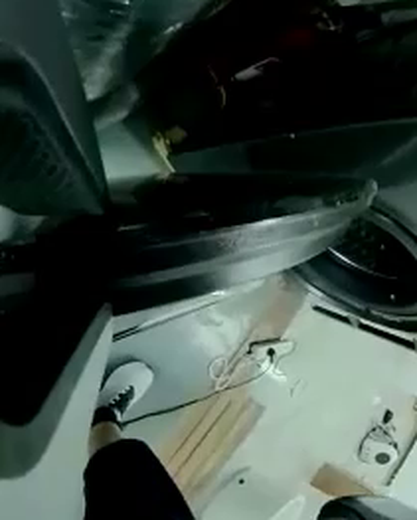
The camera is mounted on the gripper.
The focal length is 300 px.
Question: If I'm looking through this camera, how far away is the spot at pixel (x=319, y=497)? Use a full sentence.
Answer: The spot at pixel (x=319, y=497) appears at a camera distance of 1.98 meters.

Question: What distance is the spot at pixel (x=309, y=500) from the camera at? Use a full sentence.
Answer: Measured from the camera, the spot at pixel (x=309, y=500) is 1.96 meters away.

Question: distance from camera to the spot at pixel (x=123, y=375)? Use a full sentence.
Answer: The spot at pixel (x=123, y=375) lies at roughly 0.82 meters from the camera.

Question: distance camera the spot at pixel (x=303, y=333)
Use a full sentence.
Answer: The camera's distance to the spot at pixel (x=303, y=333) comes out to 1.75 meters.

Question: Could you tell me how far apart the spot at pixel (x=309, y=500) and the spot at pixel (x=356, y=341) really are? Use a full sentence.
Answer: Between the spot at pixel (x=309, y=500) and the spot at pixel (x=356, y=341), the distance is 1.40 meters.

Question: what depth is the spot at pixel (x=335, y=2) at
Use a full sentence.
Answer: The camera depth at the spot at pixel (x=335, y=2) is 0.44 meters.

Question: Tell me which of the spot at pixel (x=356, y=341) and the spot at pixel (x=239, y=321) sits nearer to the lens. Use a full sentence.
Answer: Comparing the spot at pixel (x=356, y=341) with the spot at pixel (x=239, y=321), the nearer to the camera is the spot at pixel (x=239, y=321).

